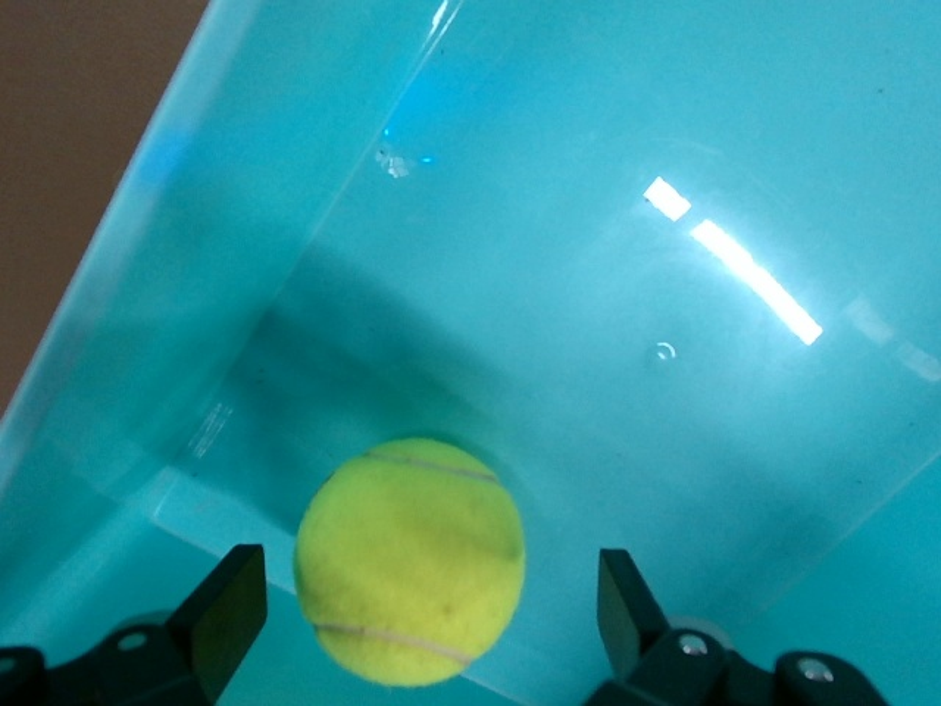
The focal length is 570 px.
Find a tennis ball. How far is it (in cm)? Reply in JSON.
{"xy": [410, 561], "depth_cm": 15.7}
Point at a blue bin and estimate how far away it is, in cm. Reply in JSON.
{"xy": [618, 205], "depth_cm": 16.6}
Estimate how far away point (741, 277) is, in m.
0.18
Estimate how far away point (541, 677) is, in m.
0.23
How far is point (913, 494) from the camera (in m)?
0.20
